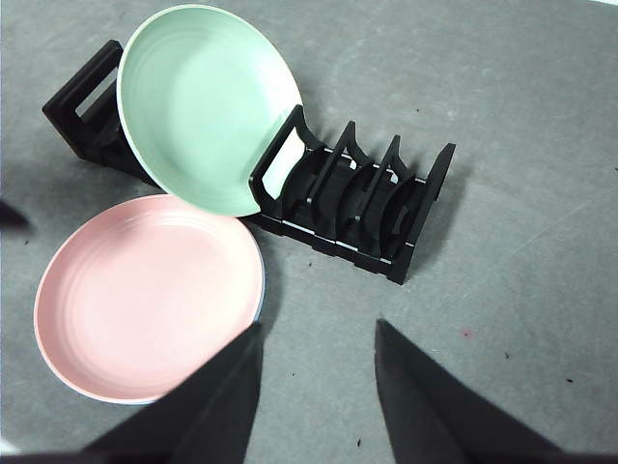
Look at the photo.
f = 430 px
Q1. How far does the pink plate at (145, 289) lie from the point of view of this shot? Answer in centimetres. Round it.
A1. 42 cm

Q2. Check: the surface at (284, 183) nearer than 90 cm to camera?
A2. Yes

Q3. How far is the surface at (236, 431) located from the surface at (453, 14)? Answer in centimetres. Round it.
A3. 66 cm

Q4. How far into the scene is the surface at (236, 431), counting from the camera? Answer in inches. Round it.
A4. 4 in

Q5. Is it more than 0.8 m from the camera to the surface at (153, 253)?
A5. No

